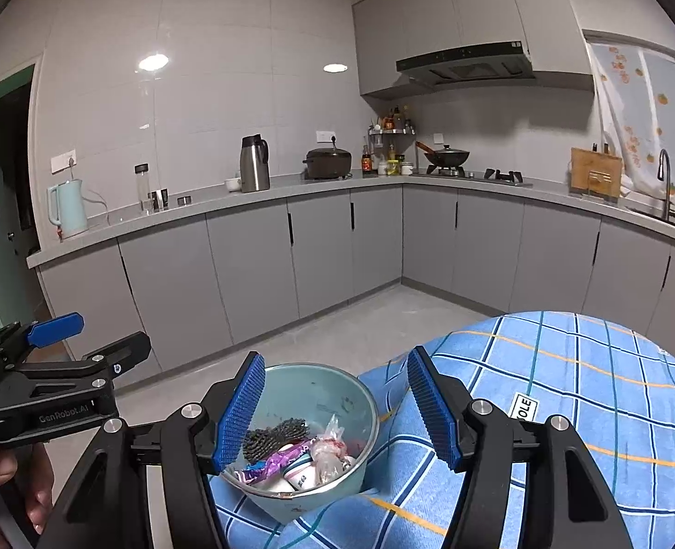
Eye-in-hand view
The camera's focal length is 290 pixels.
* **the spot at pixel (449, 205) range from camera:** 1.558 m
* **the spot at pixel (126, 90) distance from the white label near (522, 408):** 2.033 m
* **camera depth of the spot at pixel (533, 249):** 1.214 m
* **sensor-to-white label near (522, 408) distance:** 0.268 m
